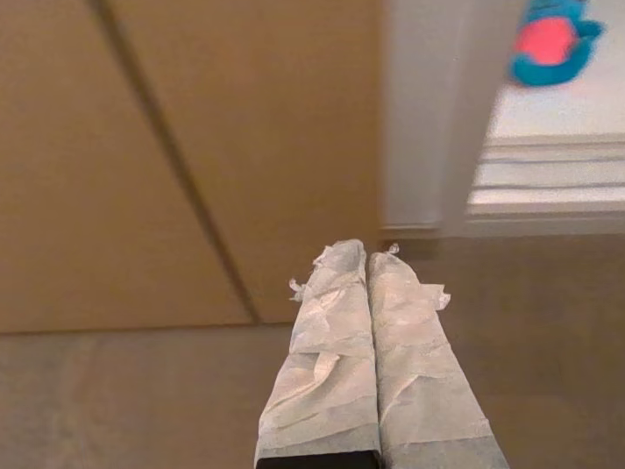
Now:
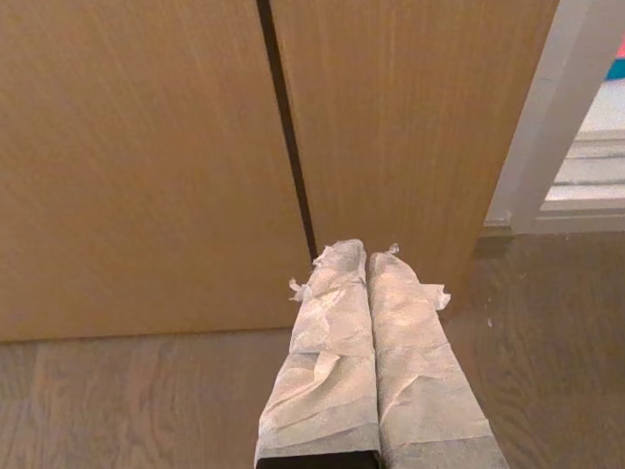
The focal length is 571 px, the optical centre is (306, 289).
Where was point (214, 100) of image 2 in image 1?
[83, 100]
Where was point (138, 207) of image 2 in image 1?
[39, 203]
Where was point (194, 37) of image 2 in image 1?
[47, 39]
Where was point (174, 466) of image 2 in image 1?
[101, 460]
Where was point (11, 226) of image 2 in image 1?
out of view
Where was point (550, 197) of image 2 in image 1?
[474, 200]
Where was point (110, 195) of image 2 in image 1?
[9, 191]
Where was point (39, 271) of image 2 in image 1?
out of view
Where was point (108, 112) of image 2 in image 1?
out of view
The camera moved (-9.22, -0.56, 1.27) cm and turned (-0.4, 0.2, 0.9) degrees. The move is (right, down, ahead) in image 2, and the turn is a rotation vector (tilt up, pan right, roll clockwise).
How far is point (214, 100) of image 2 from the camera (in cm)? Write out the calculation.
Match in image 1: (83, 100)
Lens distortion: small
With the camera's turn undone = (83, 100) rotated by (0.4, -0.2, -0.9) degrees = (77, 99)
Disparity in x = 77 − 214 = -137 px
Pixels from centre = 77 − 306 = -229 px
Depth = (focal length × move right − pixels from centre × move ahead) / disparity = (571 × (-9.22) − (-229) × 1.27) / (-137) = (-5264.62 − (-290.83)) / (-137) = -4973.79 / (-137) = 36.3 cm
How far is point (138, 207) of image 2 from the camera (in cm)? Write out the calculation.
Match in image 1: (39, 203)
Lens distortion: small
With the camera's turn undone = (39, 203) rotated by (0.4, -0.2, -0.9) degrees = (35, 203)
Disparity in x = 35 − 138 = -103 px
Pixels from centre = 35 − 306 = -271 px
Depth = (focal length × move right − pixels from centre × move ahead) / disparity = (571 × (-9.22) − (-271) × 1.27) / (-103) = (-5264.62 − (-344.17)) / (-103) = -4920.45 / (-103) = 47.8 cm
